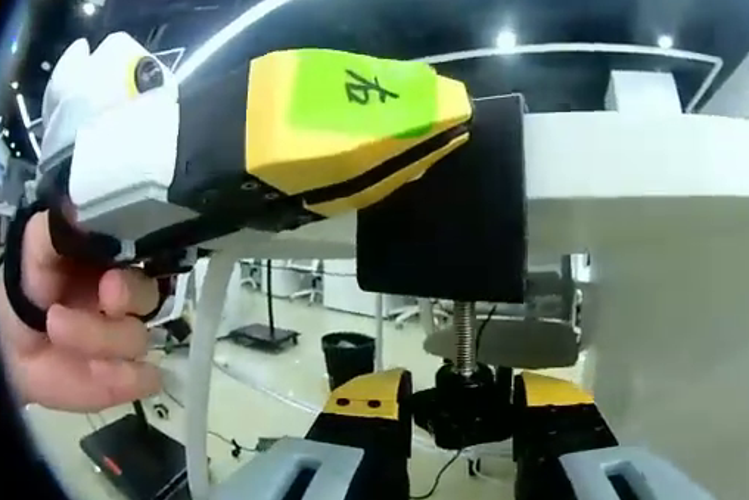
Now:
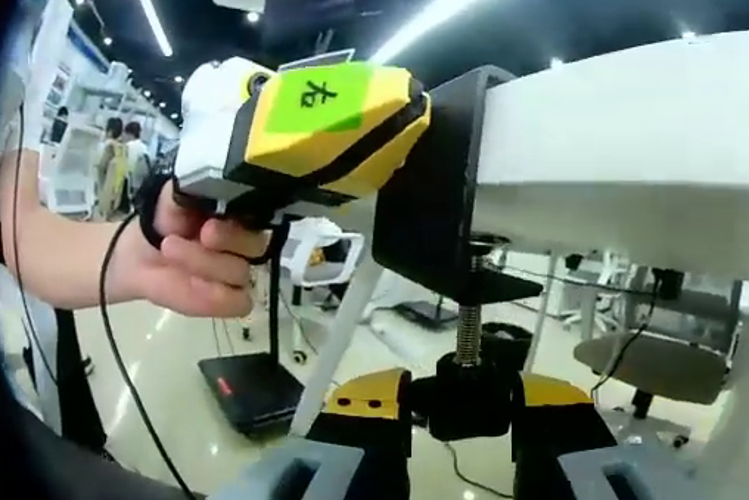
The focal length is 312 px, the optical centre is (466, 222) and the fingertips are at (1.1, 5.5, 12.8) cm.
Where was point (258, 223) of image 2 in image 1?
[168, 266]
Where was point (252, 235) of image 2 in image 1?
[147, 283]
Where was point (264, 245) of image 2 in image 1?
[157, 294]
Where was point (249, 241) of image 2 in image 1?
[145, 292]
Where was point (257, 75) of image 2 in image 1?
[144, 61]
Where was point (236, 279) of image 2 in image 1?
[140, 349]
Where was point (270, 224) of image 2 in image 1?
[180, 266]
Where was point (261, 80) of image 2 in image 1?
[149, 67]
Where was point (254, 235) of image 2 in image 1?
[148, 283]
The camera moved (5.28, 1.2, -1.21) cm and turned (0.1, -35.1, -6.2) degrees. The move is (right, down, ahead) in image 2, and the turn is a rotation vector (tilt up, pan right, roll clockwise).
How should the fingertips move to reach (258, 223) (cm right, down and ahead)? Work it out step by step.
Same point in image 1: (168, 266)
Lens distortion: too large to triangulate
Depth by eye ≈ 14.0 cm
Right of the camera ≈ -11.1 cm
Down from the camera ≈ 0.1 cm
Offset = (right, down, depth) − fingertips = (-11.1, 0.1, 14.0) − (1.1, 5.5, 12.8) = (-12.2, -5.4, 1.2) cm
Would the fingertips close on that exact spot? no
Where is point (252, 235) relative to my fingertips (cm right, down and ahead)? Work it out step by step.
Same point in image 1: (147, 283)
Lens distortion: too large to triangulate
Depth by eye ≈ 14.0 cm
Right of the camera ≈ -11.6 cm
Down from the camera ≈ 0.7 cm
Offset = (right, down, depth) − fingertips = (-11.6, 0.7, 14.0) − (1.1, 5.5, 12.8) = (-12.7, -4.8, 1.2) cm
Would the fingertips close on that exact spot? no
